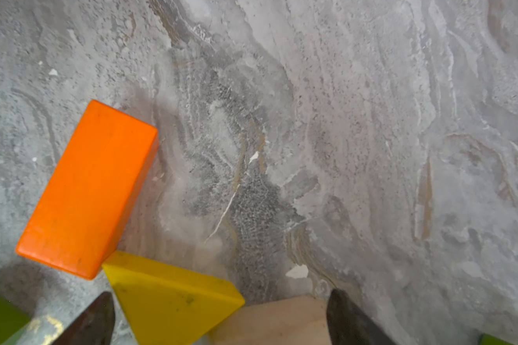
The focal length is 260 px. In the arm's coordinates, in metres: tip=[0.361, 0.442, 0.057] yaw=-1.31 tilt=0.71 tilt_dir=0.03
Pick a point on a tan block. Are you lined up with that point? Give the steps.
Tan block: pixel (268, 344)
Where the gripper would land if it went straight down: (220, 299)
Error right in the image ≈ 0.020 m
Error up in the image ≈ -0.017 m
Image right, in the arm's axes = (cos(yaw), sin(yaw)) = (cos(-1.31), sin(-1.31)) = (0.258, -0.966)
Image up, in the arm's axes = (-sin(yaw), cos(yaw)) = (0.966, 0.258)
Move = error right × image right + error up × image up = 0.020 × (0.258, -0.966) + (-0.017) × (0.966, 0.258) = (-0.011, -0.024) m
New position = tip + move = (0.361, 0.442) + (-0.011, -0.024) = (0.350, 0.418) m
Distance to move = √((-0.011)² + (-0.024)²) = 0.026 m
Lined up (within 0.02 m)? 0.026 ≥ 0.02, so no
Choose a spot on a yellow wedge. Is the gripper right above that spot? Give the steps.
Yellow wedge: pixel (171, 303)
Where the gripper would land if it went straight down: (220, 299)
Error right in the image ≈ -0.020 m
Error up in the image ≈ 0.000 m
Image right, in the arm's axes = (cos(yaw), sin(yaw)) = (cos(-1.31), sin(-1.31)) = (0.258, -0.966)
Image up, in the arm's axes = (-sin(yaw), cos(yaw)) = (0.966, 0.258)
Move = error right × image right + error up × image up = -0.020 × (0.258, -0.966) + 0.000 × (0.966, 0.258) = (-0.005, 0.019) m
New position = tip + move = (0.361, 0.442) + (-0.005, 0.019) = (0.356, 0.461) m
Distance to move = √((-0.005)² + 0.019²) = 0.01965 m
Lined up (within 0.02 m)? 0.01965 < 0.02, so yes
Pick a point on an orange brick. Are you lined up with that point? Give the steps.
Orange brick: pixel (91, 190)
Where the gripper would land if it went straight down: (220, 299)
Error right in the image ≈ -0.052 m
Error up in the image ≈ 0.039 m
Image right, in the arm's axes = (cos(yaw), sin(yaw)) = (cos(-1.31), sin(-1.31)) = (0.258, -0.966)
Image up, in the arm's axes = (-sin(yaw), cos(yaw)) = (0.966, 0.258)
Move = error right × image right + error up × image up = -0.052 × (0.258, -0.966) + 0.039 × (0.966, 0.258) = (0.024, 0.060) m
New position = tip + move = (0.361, 0.442) + (0.024, 0.060) = (0.385, 0.502) m
Distance to move = √(0.024² + 0.060²) = 0.065 m
Lined up (within 0.02 m)? 0.065 ≥ 0.02, so no
